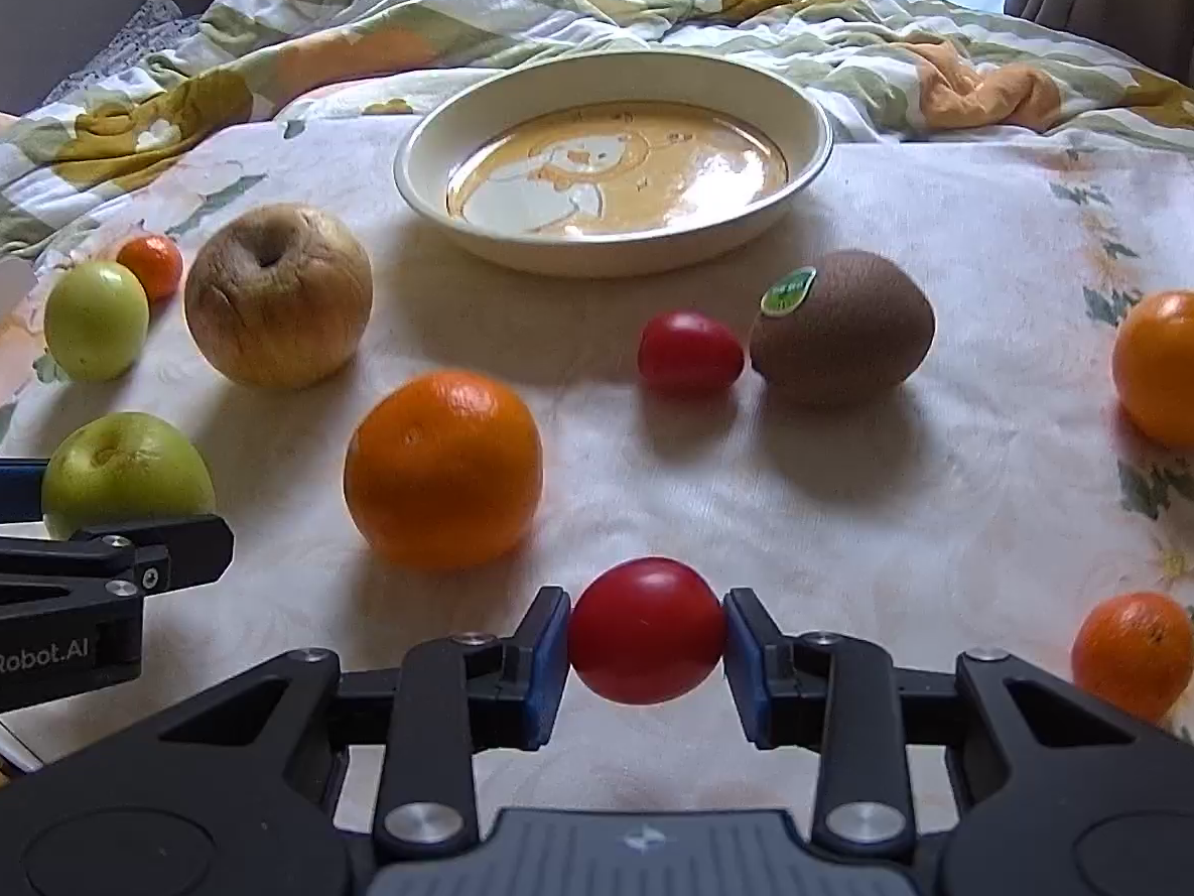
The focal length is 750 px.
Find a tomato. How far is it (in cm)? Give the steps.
Position in the image: (645, 628)
Edges: (646, 557), (646, 704)
Size in the image = 704 - 557 = 147 px
Actual size ≈ 2.7 cm
Depth = focal length * actual size / size in the image = 750 * 2.7 / 147 = 13.8 cm
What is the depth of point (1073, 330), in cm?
26.0
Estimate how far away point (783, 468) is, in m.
0.226
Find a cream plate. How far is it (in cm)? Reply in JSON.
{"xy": [707, 146], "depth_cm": 35.1}
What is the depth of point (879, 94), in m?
0.703
